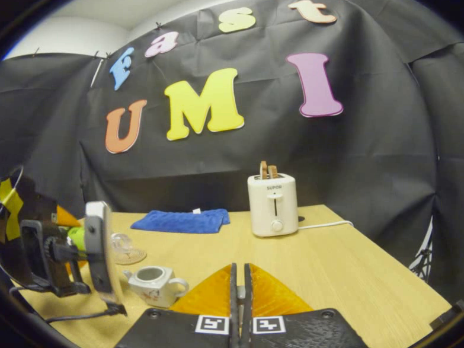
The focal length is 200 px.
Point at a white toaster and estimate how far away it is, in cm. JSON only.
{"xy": [274, 217], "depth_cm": 48.1}
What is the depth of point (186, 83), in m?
0.74
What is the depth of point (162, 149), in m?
0.82
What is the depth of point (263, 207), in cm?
48.5
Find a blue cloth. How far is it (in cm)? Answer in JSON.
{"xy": [161, 220], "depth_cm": 67.1}
